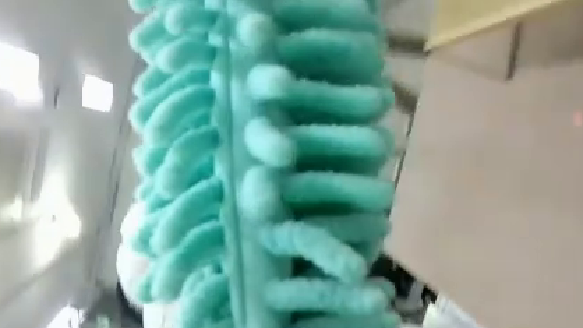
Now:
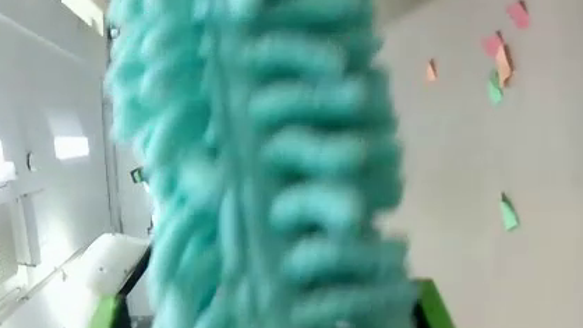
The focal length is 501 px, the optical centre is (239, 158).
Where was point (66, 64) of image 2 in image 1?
[116, 18]
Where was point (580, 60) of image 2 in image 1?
out of view
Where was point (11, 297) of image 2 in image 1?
[2, 226]
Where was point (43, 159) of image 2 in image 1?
[69, 102]
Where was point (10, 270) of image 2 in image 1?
[8, 198]
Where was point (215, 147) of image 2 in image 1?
moved
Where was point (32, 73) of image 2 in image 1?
[86, 15]
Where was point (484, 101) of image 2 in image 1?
out of view
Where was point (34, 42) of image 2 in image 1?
out of view
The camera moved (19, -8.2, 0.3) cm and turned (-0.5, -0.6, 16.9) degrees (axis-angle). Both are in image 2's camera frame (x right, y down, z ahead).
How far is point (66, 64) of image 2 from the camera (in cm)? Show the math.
Same point in image 1: (116, 18)
Lens distortion: too large to triangulate
Depth ≈ 434.9 cm
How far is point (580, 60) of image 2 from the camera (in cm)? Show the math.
Same point in image 1: out of view, so can't triangulate
Depth ≈ 27.2 cm
